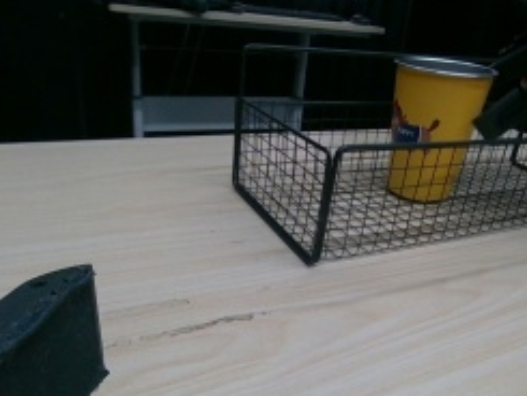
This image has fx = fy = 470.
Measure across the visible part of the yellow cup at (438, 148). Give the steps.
Actual span ≈ 12.7 cm
Endpoints: (433, 200), (447, 59)
Span in pixels = sqrt((447 - 433)^2 + (200 - 59)^2) = 142 px
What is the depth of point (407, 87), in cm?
38.2
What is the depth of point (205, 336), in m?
0.236
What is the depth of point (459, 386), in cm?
22.0
